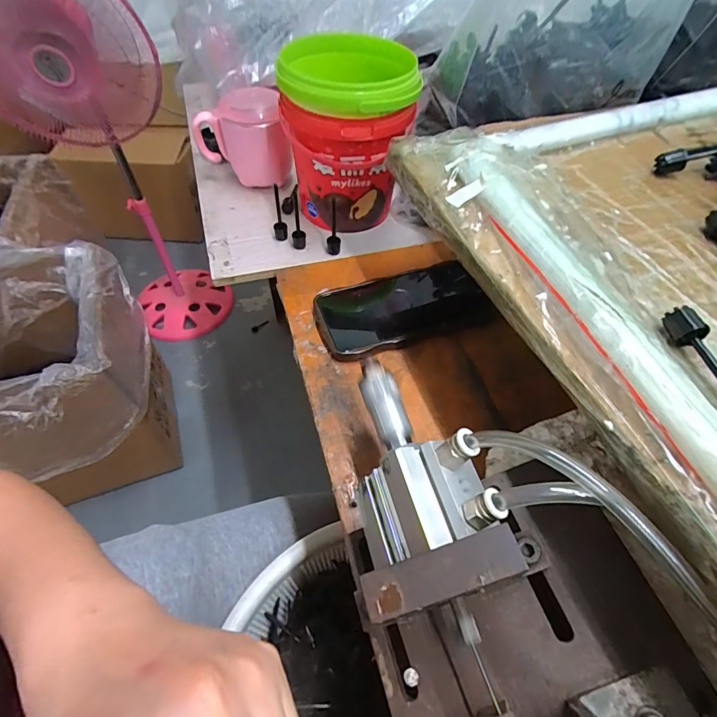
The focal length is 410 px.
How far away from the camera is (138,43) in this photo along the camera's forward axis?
80.6 cm

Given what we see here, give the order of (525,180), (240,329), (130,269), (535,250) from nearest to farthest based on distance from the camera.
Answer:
1. (535,250)
2. (525,180)
3. (240,329)
4. (130,269)

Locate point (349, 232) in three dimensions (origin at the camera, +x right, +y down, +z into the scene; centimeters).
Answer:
(-1.0, -14.4, 47.4)

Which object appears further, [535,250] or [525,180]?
[525,180]

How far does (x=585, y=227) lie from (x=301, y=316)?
24.2 cm

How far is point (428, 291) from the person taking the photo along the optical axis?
0.57 m

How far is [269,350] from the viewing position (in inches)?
48.32

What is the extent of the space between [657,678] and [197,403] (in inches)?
44.38

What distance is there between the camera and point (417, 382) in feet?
1.16

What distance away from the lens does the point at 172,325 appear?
1.28 meters

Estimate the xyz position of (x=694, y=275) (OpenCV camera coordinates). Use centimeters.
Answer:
(19.7, -4.8, 24.2)

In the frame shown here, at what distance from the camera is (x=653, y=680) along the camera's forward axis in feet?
0.62

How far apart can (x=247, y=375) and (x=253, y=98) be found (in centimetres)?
83.7

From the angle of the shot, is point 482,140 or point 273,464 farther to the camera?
point 273,464

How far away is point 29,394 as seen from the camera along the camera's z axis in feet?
2.06

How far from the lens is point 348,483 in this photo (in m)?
0.30

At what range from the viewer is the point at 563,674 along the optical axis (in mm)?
203

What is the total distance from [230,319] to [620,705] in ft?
4.15

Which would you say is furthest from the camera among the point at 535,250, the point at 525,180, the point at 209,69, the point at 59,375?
the point at 59,375

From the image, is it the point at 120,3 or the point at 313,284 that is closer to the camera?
the point at 313,284

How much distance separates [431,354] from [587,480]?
197 mm

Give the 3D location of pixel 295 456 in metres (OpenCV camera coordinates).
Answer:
(-0.162, 0.253, 1.068)

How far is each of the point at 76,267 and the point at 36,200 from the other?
36.2 cm
